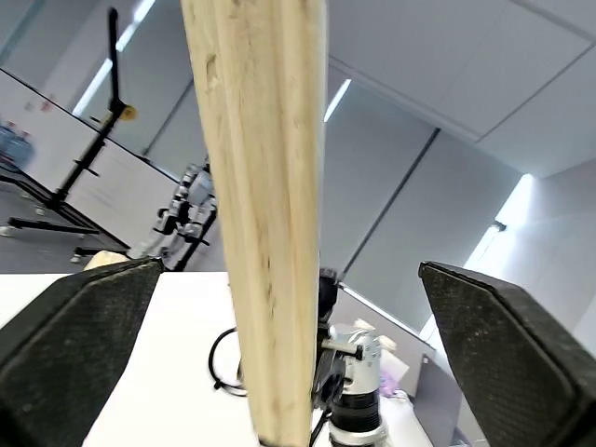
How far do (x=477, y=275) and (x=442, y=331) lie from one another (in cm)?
2.4

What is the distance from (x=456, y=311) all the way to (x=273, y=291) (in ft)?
0.188

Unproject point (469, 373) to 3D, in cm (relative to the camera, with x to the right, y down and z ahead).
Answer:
(4.2, 3.2, 7.0)

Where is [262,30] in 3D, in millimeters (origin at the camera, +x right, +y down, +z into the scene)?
(-10, -57, 76)

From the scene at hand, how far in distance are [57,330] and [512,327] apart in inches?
3.55

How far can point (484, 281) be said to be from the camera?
0.066m

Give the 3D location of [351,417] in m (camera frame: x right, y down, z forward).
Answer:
(0.068, 0.221, 0.360)

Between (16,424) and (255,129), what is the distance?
81 millimetres

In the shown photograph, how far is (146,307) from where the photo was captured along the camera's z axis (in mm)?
89

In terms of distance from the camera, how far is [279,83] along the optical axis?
0.080 m

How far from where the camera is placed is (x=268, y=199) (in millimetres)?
90

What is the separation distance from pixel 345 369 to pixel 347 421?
10.1cm

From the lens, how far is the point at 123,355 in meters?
0.077

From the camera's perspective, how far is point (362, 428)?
14.14 inches

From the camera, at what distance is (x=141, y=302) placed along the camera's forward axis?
0.084m

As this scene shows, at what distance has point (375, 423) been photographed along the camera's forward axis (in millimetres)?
365

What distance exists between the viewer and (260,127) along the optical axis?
0.084 meters
